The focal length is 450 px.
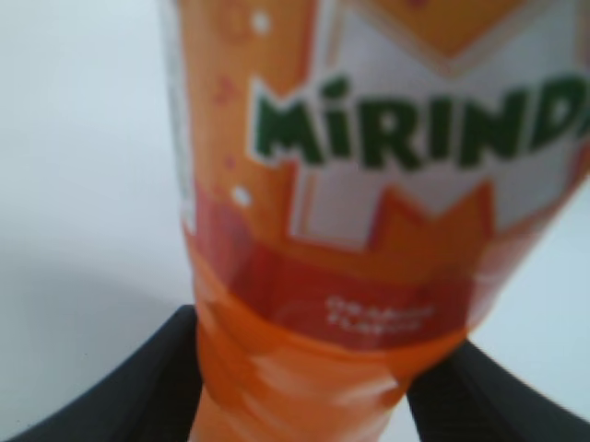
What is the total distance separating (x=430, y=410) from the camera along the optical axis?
100 mm

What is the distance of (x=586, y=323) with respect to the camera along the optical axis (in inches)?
7.48

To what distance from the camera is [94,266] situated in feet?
0.619

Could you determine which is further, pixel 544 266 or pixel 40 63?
pixel 40 63

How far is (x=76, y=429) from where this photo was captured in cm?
6.9

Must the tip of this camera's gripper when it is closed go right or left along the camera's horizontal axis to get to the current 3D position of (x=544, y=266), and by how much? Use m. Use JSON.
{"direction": "right", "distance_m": 0.112}

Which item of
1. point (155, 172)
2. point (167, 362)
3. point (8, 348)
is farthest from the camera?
point (155, 172)

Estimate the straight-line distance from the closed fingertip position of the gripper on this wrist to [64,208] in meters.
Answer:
0.143

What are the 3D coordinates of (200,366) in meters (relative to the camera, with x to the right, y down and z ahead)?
(-0.023, 0.039, 0.109)

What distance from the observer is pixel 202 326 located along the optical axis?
10.8cm

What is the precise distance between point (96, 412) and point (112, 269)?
4.83 inches

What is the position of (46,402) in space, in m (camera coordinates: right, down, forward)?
(-0.081, 0.064, 0.149)

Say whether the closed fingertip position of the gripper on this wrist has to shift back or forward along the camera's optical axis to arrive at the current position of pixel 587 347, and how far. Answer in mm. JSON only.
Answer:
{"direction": "forward", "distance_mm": 62}

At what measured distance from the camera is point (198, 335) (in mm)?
108

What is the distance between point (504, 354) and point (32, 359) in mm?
173

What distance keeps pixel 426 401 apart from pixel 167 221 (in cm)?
14.2

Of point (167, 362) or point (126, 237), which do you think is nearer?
point (167, 362)

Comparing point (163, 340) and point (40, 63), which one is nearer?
point (163, 340)

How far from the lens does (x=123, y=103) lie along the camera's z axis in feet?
0.873

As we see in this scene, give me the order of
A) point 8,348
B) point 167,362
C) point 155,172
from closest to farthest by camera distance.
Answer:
point 167,362 → point 8,348 → point 155,172

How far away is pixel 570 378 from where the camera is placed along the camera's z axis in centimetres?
17.2

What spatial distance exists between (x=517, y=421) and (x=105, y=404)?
2.59 inches

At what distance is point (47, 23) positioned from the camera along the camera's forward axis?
0.324m

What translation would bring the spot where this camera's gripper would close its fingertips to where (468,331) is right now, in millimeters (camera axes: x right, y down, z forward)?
(67, 16, 64)

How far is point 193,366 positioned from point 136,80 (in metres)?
0.226

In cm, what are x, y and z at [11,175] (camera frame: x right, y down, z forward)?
(-13.5, -1.5, 21.9)
